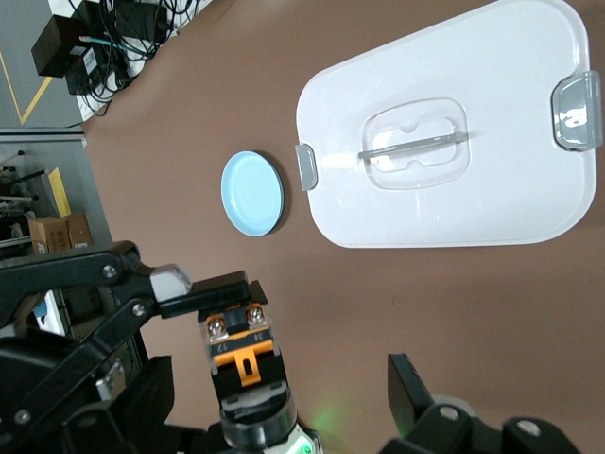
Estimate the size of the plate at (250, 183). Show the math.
Physical size ≈ 18.3 cm
Opposite edges: (252, 151), (252, 235)
Apparent size = 235 - 151 = 84 px
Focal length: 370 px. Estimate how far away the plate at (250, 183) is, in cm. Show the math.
Distance = focal length × physical size / apparent size = 370 × 18.3 / 84 = 80.6 cm
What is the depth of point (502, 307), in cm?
53.7
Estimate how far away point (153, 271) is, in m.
0.153
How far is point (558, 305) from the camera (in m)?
0.493
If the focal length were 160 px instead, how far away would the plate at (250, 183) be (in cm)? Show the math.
Distance = focal length × physical size / apparent size = 160 × 18.3 / 84 = 34.9 cm
